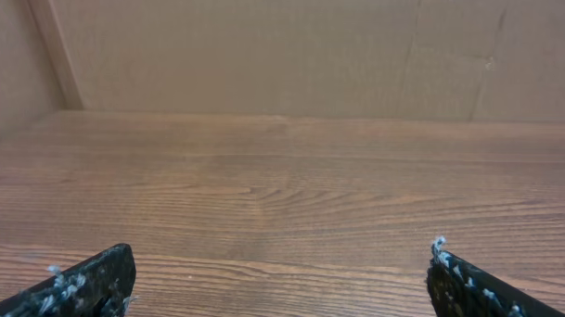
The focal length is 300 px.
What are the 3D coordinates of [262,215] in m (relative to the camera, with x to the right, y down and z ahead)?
(-0.024, 0.068, 0.363)

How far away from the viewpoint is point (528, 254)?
0.305 meters

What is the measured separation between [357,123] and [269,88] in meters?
0.188

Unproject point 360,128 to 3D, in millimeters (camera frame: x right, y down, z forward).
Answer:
(148, -57, 571)

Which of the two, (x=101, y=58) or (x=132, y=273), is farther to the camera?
(x=101, y=58)

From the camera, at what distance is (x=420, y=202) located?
0.379 meters

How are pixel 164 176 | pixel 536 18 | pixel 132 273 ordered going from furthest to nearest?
pixel 536 18 → pixel 164 176 → pixel 132 273

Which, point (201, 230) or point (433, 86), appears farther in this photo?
point (433, 86)

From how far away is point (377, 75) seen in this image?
0.572 meters

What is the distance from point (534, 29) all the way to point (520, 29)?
0.024m

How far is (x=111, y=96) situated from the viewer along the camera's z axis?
647 mm

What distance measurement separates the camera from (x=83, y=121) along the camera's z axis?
2.001 feet

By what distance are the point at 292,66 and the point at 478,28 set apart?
0.332 m

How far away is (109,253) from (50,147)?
558 millimetres

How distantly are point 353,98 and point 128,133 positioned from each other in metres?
0.437

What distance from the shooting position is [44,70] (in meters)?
0.630

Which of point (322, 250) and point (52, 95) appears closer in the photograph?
point (322, 250)

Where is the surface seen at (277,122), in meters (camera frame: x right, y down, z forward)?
(-0.009, -0.071, 0.596)

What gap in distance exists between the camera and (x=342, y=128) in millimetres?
572

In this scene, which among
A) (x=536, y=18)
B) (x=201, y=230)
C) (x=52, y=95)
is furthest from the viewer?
(x=52, y=95)

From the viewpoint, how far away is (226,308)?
26.2 cm

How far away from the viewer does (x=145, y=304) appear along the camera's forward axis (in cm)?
26.5

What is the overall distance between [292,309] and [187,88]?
0.497m
